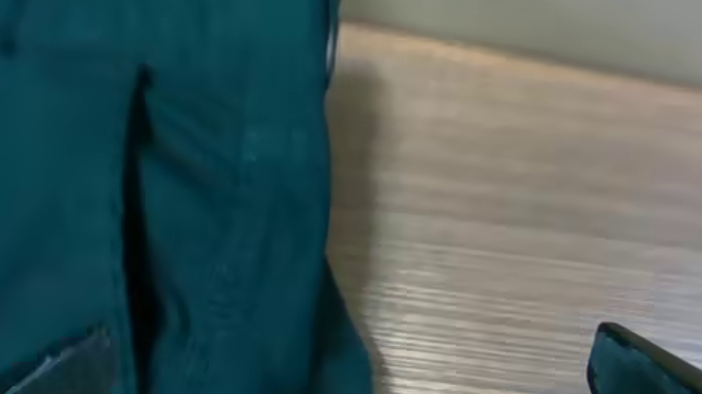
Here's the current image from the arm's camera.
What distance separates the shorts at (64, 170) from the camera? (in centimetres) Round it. Around 16 centimetres.
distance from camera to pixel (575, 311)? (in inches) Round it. I'd say 9 inches.
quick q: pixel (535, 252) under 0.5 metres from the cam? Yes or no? yes
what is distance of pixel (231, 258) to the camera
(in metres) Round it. Depth: 0.17 metres.
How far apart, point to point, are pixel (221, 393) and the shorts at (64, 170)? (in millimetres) The distance is about 87 millimetres.
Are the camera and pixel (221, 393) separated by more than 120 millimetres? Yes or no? yes
